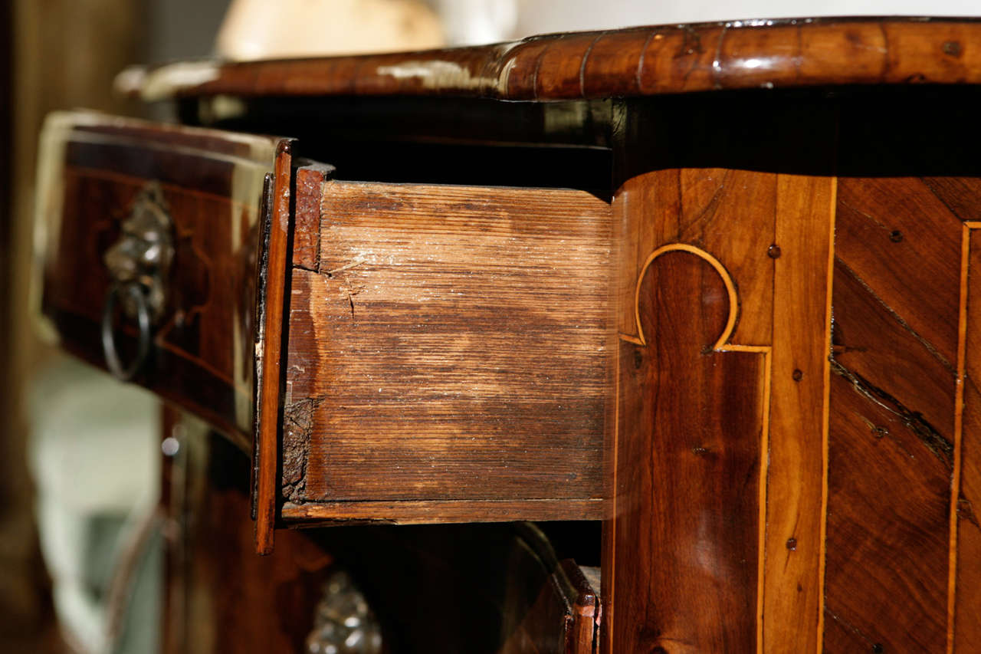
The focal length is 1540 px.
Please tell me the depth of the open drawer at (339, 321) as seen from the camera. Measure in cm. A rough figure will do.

70cm.

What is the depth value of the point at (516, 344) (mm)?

706mm.

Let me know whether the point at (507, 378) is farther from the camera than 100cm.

No.

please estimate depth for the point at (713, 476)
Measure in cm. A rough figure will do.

67cm.

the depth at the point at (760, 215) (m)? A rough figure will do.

0.66m.

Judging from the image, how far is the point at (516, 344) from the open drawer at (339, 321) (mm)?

81mm.

